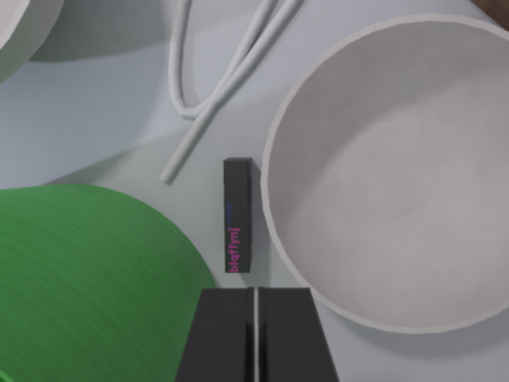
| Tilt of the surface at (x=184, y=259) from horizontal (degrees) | 86 |
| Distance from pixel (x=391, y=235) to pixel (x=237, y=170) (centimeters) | 10 |
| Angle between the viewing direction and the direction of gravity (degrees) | 8 |
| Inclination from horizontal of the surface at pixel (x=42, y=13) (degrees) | 83 |
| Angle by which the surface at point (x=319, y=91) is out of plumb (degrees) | 29 |
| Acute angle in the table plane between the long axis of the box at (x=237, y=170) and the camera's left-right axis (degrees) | 90 |
